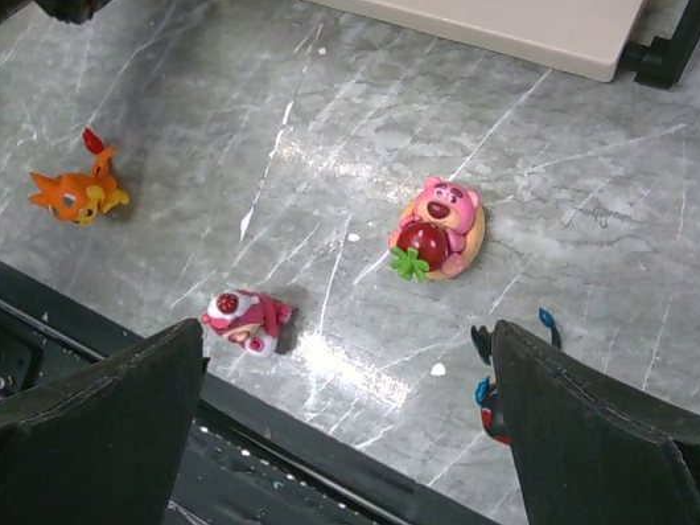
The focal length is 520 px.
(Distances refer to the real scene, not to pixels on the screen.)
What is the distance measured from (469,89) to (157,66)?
26.2 cm

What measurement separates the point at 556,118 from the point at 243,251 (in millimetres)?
236

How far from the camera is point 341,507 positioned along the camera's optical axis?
1.145 ft

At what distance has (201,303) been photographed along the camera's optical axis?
0.40m

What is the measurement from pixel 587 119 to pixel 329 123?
0.17m

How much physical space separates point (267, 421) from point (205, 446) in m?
0.05

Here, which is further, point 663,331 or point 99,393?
point 663,331

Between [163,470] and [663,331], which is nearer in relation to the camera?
[163,470]

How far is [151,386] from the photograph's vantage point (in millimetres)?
115

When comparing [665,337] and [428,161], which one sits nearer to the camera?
[665,337]

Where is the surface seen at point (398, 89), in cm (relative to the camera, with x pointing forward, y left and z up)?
(36.3, -3.4, 12.1)

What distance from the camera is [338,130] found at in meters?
0.38

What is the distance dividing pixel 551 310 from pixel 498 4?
191 mm

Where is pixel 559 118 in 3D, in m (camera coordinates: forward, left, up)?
(0.324, -0.132, 0.091)

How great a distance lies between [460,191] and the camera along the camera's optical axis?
31.0 cm

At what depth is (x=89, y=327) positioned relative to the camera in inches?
17.35

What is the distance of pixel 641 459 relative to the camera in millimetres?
67

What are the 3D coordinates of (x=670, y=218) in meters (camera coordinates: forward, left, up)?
(0.297, -0.187, 0.026)

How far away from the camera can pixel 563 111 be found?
323 millimetres

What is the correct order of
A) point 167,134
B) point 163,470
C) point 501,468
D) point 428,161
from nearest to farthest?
point 163,470
point 501,468
point 428,161
point 167,134

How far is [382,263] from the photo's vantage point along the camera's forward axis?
1.164 ft

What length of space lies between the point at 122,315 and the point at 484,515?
1.025 feet

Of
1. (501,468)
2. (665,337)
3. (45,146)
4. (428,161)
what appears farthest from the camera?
(45,146)
